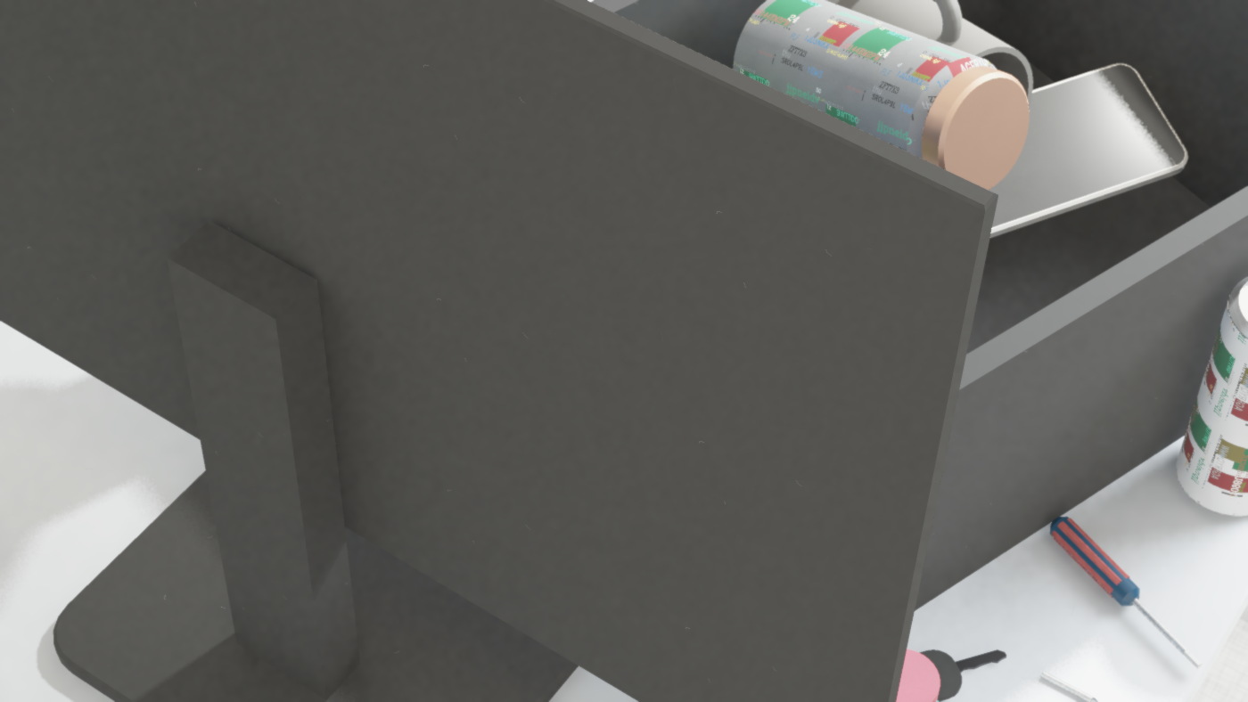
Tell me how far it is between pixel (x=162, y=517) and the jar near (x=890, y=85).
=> Roughly 0.417 m.
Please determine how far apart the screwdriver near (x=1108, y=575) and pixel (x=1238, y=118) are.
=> Roughly 0.286 m.
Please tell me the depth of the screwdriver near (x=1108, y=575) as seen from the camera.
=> Roughly 1.167 m.
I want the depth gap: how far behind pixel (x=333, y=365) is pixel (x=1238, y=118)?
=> Roughly 0.333 m.
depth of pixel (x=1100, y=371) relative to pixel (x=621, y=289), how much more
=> Roughly 0.310 m.
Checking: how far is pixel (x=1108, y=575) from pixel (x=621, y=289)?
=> Roughly 0.450 m.
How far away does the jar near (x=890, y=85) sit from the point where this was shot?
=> Roughly 1.137 m.
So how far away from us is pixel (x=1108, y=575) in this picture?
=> Roughly 1.167 m.
